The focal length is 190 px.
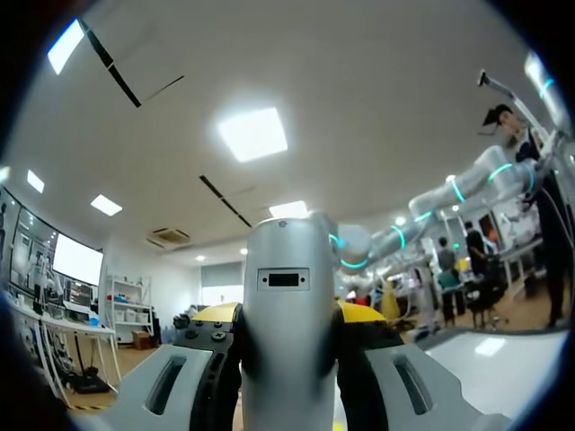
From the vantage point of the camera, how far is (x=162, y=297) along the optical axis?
12.524 ft

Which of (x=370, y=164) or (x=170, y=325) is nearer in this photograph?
(x=370, y=164)

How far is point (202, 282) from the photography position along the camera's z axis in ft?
17.355

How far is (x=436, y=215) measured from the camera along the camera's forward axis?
59.2cm

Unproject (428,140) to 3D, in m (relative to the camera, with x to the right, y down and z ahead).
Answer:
(1.957, -1.181, 2.040)

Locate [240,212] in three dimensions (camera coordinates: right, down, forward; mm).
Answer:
(-914, -177, 3276)

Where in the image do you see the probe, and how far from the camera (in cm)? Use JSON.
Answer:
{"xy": [285, 261], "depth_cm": 8.3}

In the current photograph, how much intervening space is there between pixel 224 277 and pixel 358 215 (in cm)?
407.6

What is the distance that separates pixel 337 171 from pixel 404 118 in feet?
4.094

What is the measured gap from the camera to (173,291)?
428.3cm

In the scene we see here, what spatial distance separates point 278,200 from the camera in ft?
10.275

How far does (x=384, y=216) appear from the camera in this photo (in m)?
4.113

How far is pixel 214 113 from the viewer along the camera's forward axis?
1515 millimetres

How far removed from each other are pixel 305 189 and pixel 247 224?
147.7 centimetres

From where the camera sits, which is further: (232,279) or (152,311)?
(232,279)

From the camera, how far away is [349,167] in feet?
8.392

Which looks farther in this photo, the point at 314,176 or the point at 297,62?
the point at 314,176

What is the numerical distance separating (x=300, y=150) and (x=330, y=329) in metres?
2.299
